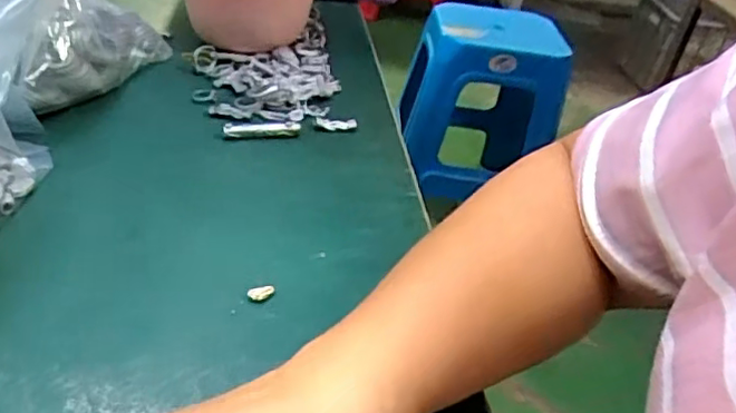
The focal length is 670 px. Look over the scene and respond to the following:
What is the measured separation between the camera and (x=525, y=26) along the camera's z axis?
1.459 meters

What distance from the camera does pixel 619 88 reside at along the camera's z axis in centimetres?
273.8

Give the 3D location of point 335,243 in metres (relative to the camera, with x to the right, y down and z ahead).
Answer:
(-0.022, 0.023, 0.427)

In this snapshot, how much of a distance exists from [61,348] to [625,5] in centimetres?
264.1

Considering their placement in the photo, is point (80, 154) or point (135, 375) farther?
point (80, 154)

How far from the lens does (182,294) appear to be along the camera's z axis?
365 mm

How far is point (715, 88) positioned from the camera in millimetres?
275

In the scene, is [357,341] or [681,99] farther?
[681,99]

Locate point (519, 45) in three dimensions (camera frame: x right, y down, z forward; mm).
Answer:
(297, -327, 1426)

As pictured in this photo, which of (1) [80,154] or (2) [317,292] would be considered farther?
(1) [80,154]

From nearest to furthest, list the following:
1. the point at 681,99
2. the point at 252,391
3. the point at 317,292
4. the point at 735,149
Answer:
the point at 252,391 < the point at 735,149 < the point at 681,99 < the point at 317,292

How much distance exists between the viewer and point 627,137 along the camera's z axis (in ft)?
0.986

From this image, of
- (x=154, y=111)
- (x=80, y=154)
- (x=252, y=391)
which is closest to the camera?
(x=252, y=391)

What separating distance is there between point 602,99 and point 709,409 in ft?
8.632

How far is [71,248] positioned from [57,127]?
15.3 centimetres

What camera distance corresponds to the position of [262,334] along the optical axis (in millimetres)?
353

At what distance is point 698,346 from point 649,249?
0.054 m

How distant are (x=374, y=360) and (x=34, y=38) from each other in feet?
1.170

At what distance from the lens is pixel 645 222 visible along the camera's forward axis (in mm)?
282

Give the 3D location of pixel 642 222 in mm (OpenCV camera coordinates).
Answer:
(105, 6, 282)

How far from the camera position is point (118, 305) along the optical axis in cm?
35.0

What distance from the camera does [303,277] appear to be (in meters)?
0.394

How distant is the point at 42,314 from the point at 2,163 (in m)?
0.133
